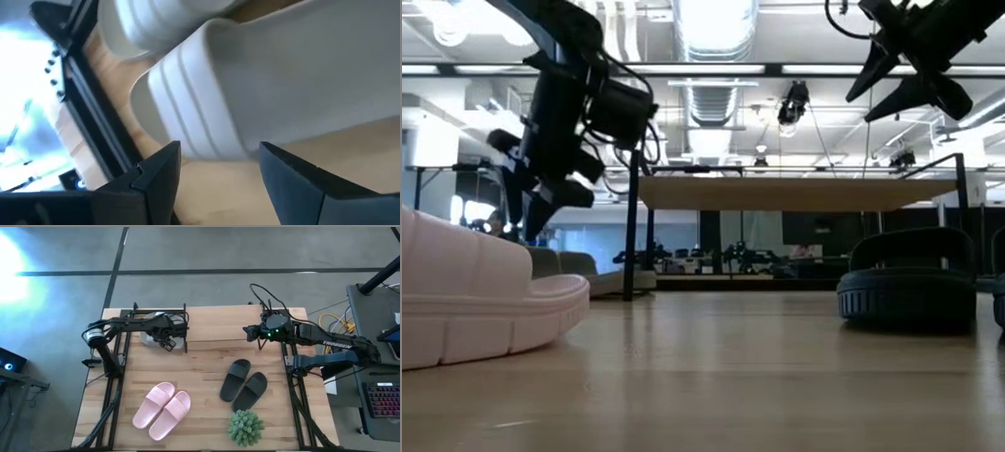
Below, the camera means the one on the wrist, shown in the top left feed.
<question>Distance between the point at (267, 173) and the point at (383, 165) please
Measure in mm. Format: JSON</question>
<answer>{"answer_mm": 128}</answer>
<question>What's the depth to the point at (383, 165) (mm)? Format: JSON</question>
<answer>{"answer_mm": 156}</answer>
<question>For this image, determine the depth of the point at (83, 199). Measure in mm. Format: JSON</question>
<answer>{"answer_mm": 34}</answer>
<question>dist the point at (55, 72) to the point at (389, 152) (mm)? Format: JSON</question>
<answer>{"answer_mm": 419}</answer>
